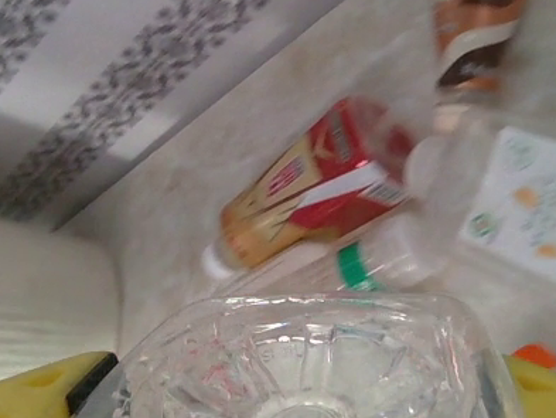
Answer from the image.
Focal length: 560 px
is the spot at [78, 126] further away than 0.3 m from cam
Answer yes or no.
yes

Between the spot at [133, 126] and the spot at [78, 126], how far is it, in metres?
Just about 0.058 m.

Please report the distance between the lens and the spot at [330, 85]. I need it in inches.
17.6 in or so.

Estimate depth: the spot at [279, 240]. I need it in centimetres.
Around 37.6 cm.

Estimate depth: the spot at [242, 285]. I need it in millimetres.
About 421 mm.

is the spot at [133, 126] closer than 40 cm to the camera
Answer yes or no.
no

